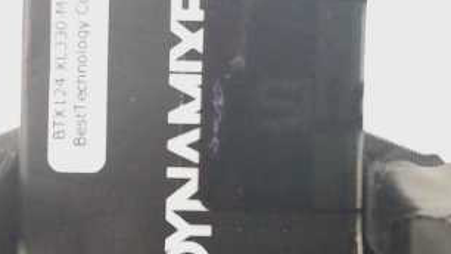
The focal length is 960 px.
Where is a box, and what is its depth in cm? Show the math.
Pixel: (190, 132)
Opposite edges: (23, 113), (362, 117)
Span in the image = √((362 - 23)² + (117 - 113)²) = 339 px
Real span ≈ 5.0 cm
Depth = focal length · real span / span in the image = 960 · 5.0 / 339 = 14.2 cm
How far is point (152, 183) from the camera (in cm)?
14.0
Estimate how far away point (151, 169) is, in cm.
14.0
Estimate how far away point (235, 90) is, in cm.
14.0
